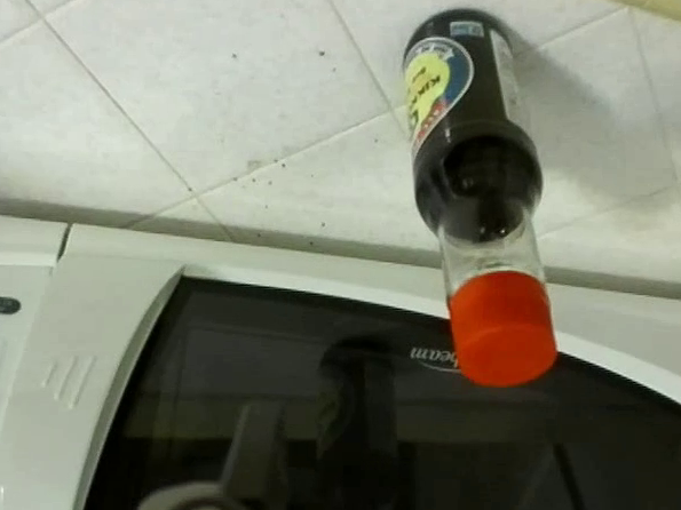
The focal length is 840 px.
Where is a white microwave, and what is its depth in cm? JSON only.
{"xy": [49, 363], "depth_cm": 33.0}
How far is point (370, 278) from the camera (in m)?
0.424
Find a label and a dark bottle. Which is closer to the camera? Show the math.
Label: pixel (436, 63), depth ≈ 33.1 cm
Dark bottle: pixel (476, 166), depth ≈ 29.4 cm
Comparison: 29.4 < 33.1
Closer to the camera: dark bottle
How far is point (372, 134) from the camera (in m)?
0.401
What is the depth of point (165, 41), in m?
0.361
